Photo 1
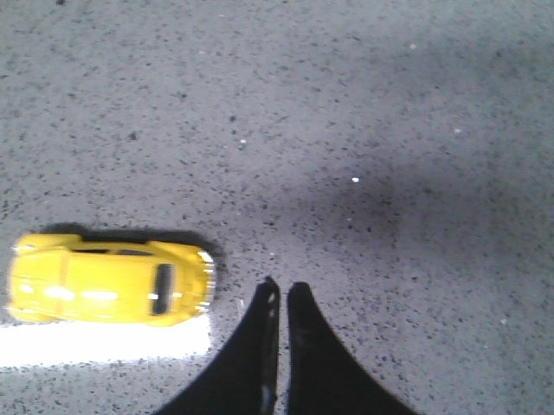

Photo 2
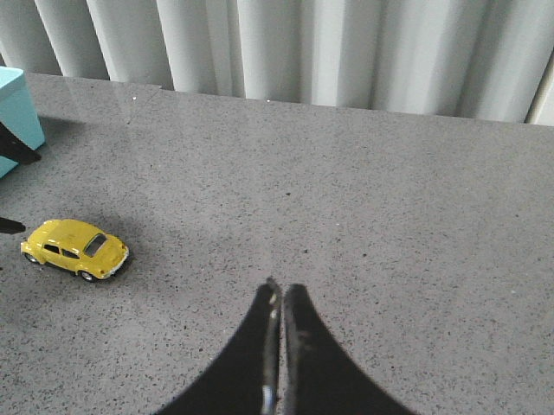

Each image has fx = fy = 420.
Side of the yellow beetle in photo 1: left.
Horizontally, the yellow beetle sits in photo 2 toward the left.
